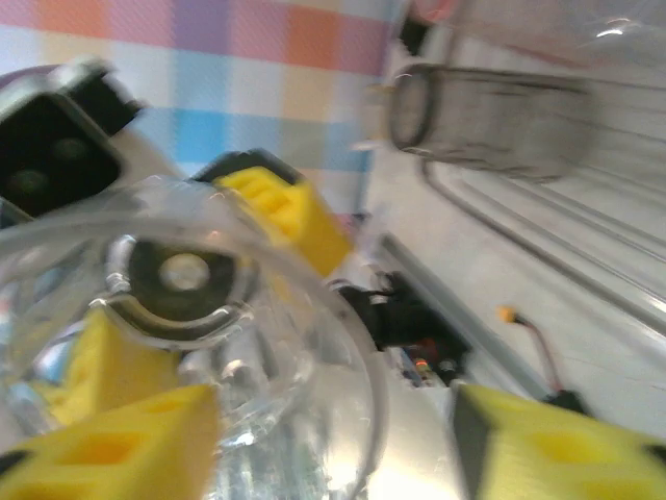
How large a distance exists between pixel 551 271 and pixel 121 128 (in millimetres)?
360

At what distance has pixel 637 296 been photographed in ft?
0.979

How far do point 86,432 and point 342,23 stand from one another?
0.735 meters

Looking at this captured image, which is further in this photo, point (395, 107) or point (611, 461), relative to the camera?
point (395, 107)

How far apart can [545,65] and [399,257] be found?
338 mm

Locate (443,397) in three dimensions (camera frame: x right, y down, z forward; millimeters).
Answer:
(151, 190, 531)

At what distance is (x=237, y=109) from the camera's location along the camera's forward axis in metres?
0.683

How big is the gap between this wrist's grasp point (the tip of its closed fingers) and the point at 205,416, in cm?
2.8

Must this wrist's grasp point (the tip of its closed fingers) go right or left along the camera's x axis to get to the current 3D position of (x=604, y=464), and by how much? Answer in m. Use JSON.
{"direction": "right", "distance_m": 0.039}

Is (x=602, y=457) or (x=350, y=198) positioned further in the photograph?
(x=350, y=198)

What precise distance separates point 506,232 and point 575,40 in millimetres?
228

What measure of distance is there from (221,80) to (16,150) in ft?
1.872

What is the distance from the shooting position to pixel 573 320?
34.9cm

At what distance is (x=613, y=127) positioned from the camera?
0.314 m

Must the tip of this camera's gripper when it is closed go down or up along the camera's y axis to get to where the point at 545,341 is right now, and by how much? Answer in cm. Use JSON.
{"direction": "down", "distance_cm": 4.8}

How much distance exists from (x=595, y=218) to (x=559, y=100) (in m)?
0.099

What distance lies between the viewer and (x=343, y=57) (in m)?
0.699

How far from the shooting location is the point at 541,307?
15.00 inches

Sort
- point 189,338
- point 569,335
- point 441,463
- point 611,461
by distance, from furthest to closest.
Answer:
point 441,463 → point 569,335 → point 189,338 → point 611,461

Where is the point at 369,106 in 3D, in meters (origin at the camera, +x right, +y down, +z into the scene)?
(0.058, -0.199, 0.563)

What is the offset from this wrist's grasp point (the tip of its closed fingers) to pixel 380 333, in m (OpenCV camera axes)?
(0.066, 0.071, 0.435)

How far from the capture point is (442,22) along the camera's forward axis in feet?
0.872

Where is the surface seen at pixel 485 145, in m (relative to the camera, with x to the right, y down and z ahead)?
(0.115, -0.077, 0.297)

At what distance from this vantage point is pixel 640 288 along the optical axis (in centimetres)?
29.6

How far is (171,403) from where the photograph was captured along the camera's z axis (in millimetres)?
80

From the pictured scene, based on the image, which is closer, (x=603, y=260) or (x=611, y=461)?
(x=611, y=461)

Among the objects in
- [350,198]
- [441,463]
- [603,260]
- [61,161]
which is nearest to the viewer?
[61,161]
